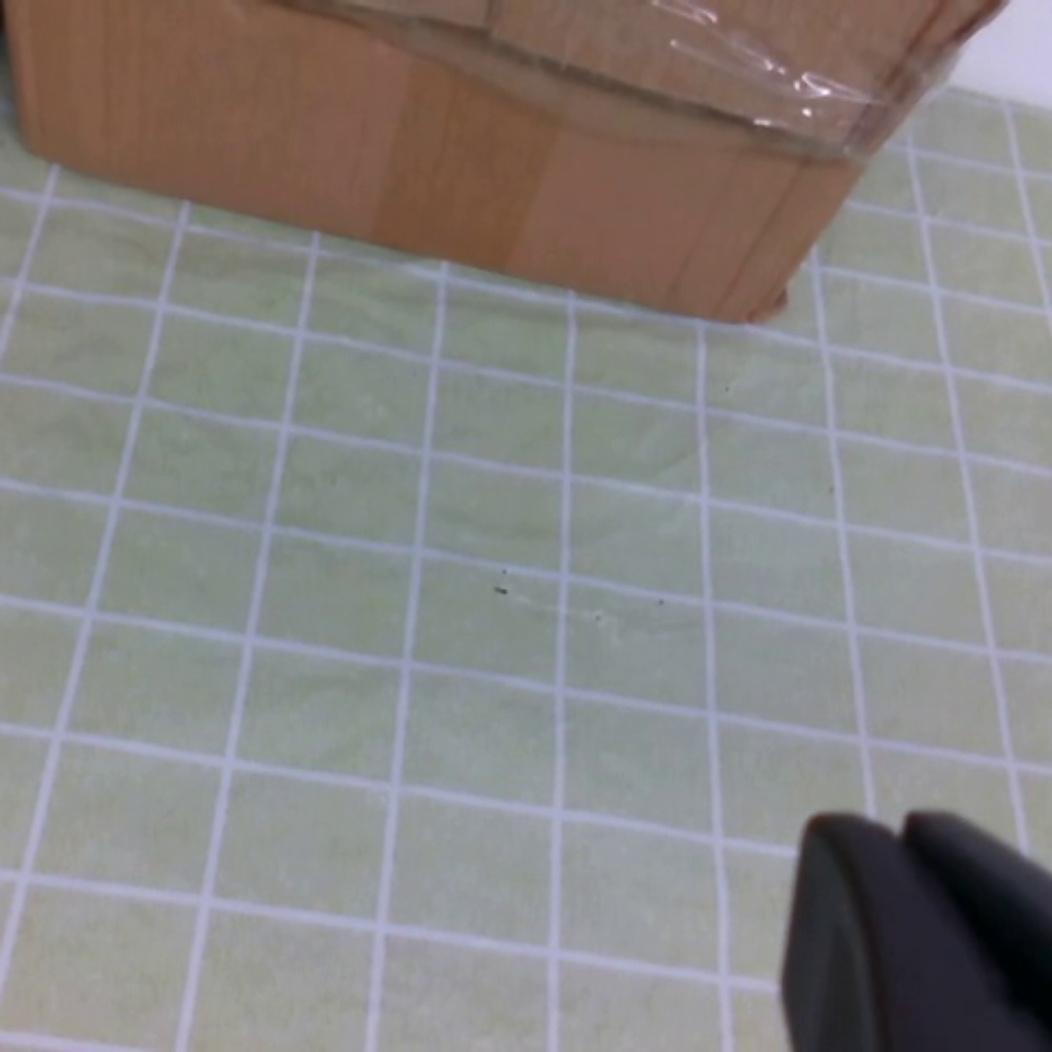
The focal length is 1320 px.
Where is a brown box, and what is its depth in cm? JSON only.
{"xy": [496, 141], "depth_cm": 44.6}
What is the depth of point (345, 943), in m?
0.370
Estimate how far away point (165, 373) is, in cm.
45.5
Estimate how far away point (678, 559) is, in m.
0.451
